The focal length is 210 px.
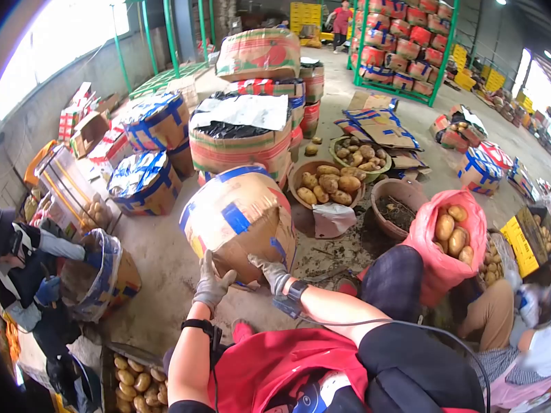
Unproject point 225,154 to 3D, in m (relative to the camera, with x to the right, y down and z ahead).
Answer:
(-0.203, -0.209, 0.818)

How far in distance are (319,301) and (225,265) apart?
0.28m

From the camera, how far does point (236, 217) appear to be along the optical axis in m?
0.60

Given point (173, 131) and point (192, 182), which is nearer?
point (173, 131)

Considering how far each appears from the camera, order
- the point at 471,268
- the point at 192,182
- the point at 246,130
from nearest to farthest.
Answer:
the point at 471,268, the point at 246,130, the point at 192,182

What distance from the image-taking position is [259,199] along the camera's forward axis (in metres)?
0.63

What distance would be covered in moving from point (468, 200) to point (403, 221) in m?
0.48

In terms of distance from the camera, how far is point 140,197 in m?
1.02

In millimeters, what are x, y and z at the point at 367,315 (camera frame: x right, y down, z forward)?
(181, 219, 355)

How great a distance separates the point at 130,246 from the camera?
1.08m

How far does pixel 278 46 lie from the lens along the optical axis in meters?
0.87

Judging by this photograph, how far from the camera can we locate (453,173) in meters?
1.36

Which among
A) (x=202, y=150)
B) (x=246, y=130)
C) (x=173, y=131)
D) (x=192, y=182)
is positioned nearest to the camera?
(x=246, y=130)

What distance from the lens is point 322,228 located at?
3.436 ft

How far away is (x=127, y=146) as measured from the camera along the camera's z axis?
54.33 inches

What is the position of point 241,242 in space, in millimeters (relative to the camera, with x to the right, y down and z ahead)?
(-97, 99, 581)

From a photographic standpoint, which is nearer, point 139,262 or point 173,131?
point 139,262

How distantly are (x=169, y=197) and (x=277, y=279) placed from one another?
3.173 feet

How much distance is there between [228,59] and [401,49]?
2.43 metres

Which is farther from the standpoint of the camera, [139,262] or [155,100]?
[155,100]

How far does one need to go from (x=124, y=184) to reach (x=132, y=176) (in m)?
0.07

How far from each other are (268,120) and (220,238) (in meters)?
0.48

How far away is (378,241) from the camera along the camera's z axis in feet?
3.29
